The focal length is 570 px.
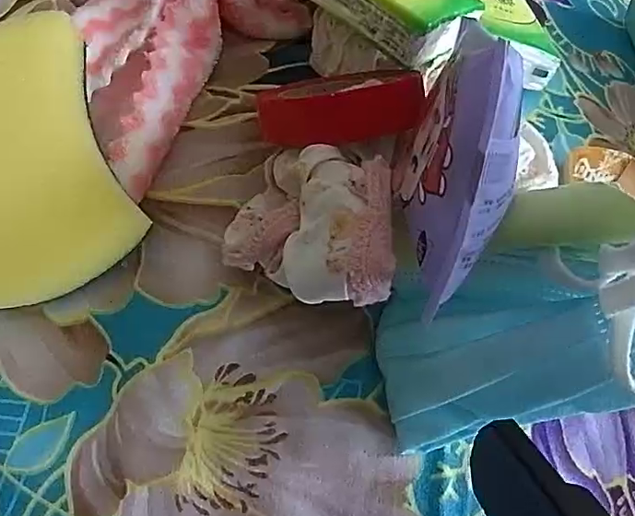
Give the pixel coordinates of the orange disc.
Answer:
[613,176]

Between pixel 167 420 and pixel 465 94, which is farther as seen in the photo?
pixel 167 420

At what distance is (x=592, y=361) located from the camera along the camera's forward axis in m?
0.13

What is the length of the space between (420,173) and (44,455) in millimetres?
144

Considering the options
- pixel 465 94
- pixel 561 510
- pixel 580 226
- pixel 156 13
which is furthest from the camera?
pixel 156 13

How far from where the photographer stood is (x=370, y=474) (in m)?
0.17

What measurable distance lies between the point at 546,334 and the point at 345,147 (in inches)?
3.04

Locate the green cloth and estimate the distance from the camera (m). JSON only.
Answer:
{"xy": [572, 214], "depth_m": 0.132}

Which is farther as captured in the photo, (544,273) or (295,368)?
(295,368)

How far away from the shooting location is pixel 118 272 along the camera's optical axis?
0.19m

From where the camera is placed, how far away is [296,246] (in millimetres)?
145

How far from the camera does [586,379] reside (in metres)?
0.13

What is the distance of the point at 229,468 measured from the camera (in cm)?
16.7

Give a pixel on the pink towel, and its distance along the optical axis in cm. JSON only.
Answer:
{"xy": [176, 24], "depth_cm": 20.7}

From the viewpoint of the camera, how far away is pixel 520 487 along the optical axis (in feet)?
0.31

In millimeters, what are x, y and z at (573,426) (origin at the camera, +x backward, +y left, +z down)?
(-182, -94, 59)

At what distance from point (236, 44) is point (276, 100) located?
0.281 feet

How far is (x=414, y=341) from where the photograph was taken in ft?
0.55

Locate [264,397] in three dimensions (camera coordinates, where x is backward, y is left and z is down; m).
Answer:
(-0.179, 0.016, 0.045)

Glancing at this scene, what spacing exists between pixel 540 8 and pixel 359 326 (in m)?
0.21
